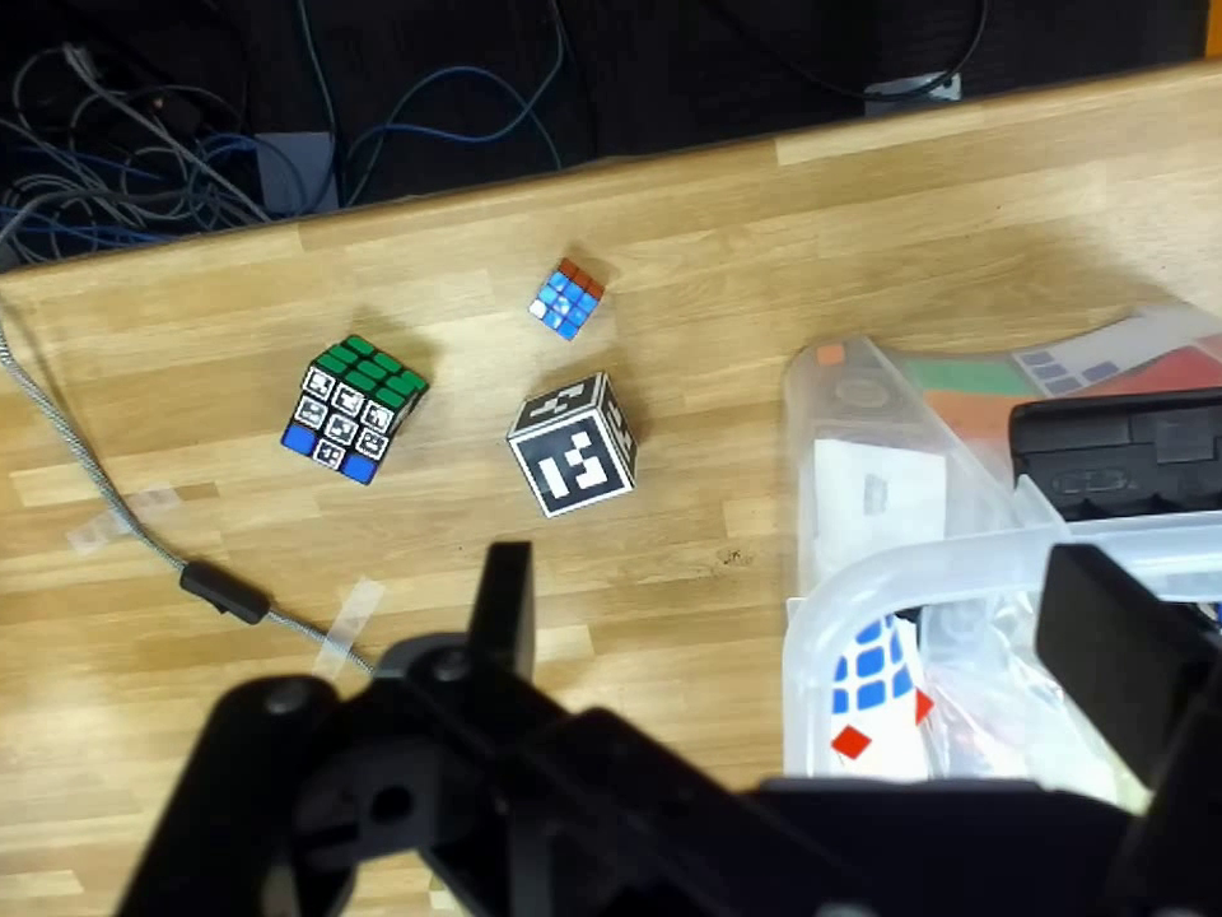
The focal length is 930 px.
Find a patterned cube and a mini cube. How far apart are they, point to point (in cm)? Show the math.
Patterned cube: pixel (354, 409), depth ≈ 51.4 cm
Mini cube: pixel (567, 299), depth ≈ 51.7 cm
Difference across the image ≈ 13.1 cm
Depth difference = 51.7 − 51.4 = 0.3 cm
Straight-line distance = √(difference across the image² + depth difference²) = √(13.1² + 0.3²) = 13.1 cm
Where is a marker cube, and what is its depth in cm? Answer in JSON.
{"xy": [573, 446], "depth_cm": 51.7}
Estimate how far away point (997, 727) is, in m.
0.44
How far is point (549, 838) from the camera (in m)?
0.10
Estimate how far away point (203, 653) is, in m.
0.67
